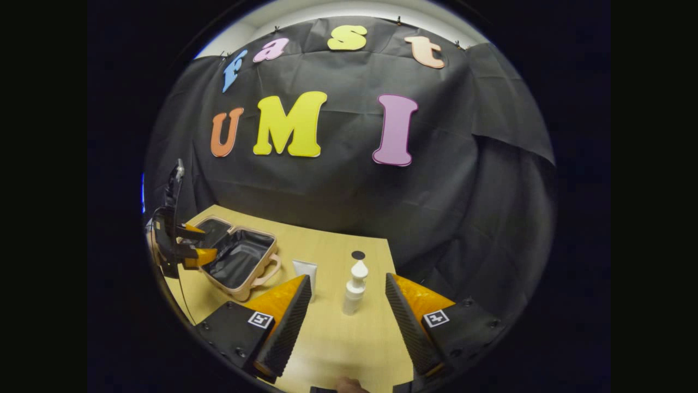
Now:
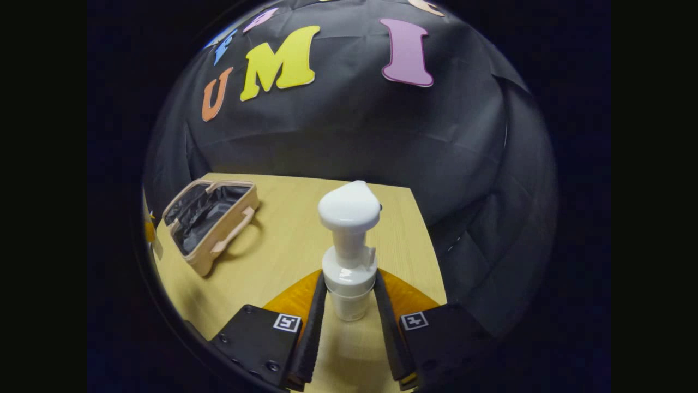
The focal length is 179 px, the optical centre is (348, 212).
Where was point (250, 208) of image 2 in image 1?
[274, 254]
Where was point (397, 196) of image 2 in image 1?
[376, 245]
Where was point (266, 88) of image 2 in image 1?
[278, 150]
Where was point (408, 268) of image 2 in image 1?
[382, 299]
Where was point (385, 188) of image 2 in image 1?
[368, 239]
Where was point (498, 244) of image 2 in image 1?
[458, 278]
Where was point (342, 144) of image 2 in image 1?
[338, 207]
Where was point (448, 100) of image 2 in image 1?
[423, 172]
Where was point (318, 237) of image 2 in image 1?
[324, 279]
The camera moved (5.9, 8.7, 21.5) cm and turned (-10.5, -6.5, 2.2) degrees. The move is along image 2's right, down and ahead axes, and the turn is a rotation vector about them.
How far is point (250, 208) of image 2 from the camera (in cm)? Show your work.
Same point in image 1: (274, 254)
Lens distortion: too large to triangulate
Estimated depth ≈ 41.3 cm
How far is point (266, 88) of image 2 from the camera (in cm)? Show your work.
Same point in image 1: (278, 150)
Lens distortion: too large to triangulate
Estimated depth ≈ 44.4 cm
